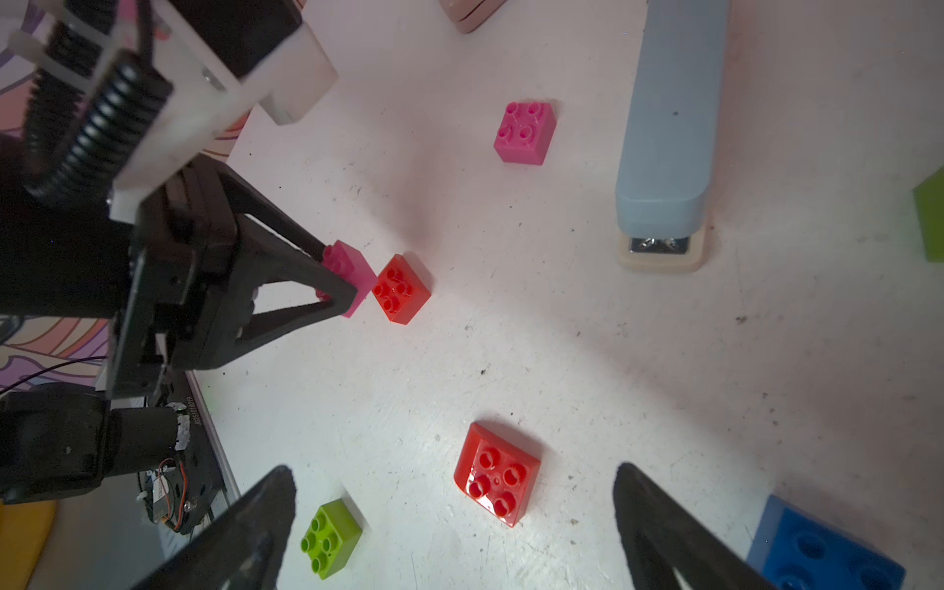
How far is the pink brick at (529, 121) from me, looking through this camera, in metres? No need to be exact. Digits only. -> 0.23
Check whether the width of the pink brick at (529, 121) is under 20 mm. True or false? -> False
